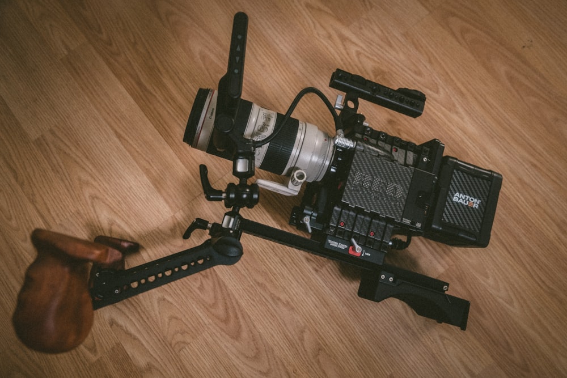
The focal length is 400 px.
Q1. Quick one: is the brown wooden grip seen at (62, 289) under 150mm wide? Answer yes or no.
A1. yes

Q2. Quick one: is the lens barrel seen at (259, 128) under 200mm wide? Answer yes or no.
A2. yes

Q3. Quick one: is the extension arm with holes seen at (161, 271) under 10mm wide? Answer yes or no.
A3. no

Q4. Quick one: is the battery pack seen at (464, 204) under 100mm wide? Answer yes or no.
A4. yes

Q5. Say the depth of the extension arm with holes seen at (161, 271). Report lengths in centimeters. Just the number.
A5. 48.2

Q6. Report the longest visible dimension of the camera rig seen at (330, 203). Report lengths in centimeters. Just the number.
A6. 63.4

